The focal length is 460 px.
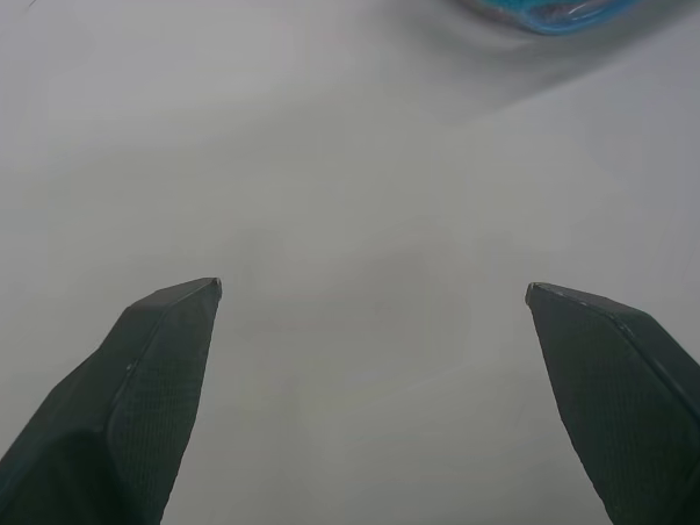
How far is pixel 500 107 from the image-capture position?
0.15 metres

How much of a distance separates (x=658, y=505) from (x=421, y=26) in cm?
16.6

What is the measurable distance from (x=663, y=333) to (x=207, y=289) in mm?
81

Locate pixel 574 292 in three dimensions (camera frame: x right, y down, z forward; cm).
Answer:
(4.4, 0.6, 8.9)

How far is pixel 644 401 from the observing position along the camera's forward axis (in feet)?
0.21

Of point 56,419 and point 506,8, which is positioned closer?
point 56,419

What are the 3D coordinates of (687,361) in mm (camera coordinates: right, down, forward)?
(48, 14, 65)

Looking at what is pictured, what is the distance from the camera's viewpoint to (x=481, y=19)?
0.549 feet

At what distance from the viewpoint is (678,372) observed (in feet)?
0.21

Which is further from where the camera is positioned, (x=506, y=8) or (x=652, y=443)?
(x=506, y=8)

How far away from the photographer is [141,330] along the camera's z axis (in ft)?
0.22

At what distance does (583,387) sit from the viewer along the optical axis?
8.0 cm

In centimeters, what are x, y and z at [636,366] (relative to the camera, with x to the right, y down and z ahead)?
(4.2, 1.5, 6.6)

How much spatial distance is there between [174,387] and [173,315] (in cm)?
1.2

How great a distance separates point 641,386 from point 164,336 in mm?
71

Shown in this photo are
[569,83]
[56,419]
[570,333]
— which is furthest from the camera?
[569,83]

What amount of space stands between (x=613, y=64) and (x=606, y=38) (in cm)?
1.1

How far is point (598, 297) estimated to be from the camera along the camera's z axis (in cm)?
8.3

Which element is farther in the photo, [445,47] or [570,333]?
[445,47]

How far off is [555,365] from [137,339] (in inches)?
2.99

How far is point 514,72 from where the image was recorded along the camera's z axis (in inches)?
6.18

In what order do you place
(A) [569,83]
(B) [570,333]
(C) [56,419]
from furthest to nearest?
1. (A) [569,83]
2. (B) [570,333]
3. (C) [56,419]

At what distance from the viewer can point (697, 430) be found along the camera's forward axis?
0.186 ft
